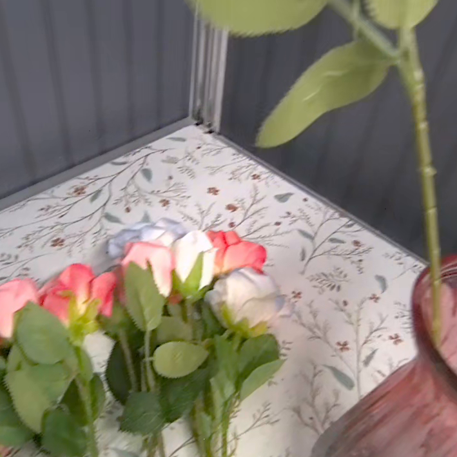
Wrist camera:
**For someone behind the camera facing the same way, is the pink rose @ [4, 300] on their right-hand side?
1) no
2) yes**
1

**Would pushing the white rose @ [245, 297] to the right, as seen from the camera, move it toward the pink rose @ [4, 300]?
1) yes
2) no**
2

